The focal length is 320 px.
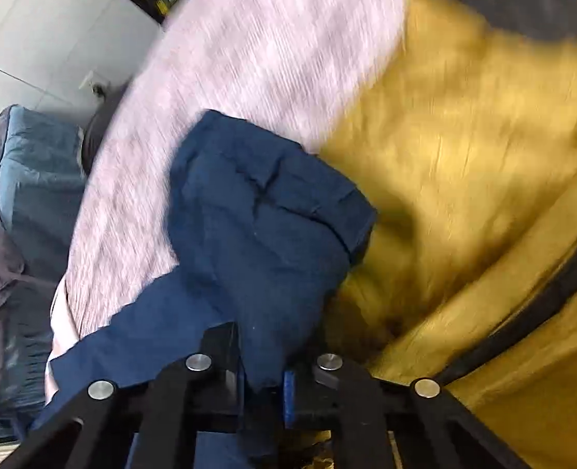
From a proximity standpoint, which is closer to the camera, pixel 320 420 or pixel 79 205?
pixel 320 420

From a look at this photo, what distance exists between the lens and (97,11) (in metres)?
0.72

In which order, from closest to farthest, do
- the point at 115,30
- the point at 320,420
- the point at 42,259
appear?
the point at 320,420
the point at 42,259
the point at 115,30

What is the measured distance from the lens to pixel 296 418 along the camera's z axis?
70 mm

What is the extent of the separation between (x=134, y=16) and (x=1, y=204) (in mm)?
751

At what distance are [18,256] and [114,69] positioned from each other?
77.0cm

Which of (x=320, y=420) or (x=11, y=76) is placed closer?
(x=320, y=420)

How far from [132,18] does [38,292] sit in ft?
3.01

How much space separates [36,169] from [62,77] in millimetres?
445

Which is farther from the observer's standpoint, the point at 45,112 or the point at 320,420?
the point at 45,112

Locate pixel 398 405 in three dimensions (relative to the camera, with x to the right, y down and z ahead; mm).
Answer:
(30, 44, 72)

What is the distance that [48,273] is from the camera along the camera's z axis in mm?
628

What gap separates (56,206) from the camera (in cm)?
65.7

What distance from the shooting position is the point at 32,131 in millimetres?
747

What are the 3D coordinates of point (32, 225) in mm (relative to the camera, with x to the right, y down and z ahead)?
(-609, -14, 590)

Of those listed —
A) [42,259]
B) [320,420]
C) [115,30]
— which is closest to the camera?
[320,420]

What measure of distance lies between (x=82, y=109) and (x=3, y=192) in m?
0.59

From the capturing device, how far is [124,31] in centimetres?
83.4

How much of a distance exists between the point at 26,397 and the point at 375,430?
5.189ft

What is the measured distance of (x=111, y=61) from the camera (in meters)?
0.90

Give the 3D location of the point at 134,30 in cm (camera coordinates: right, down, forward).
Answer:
(-52.0, -70.7, 85.1)

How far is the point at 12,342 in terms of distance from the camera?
0.62 meters

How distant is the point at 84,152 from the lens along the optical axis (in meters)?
0.90
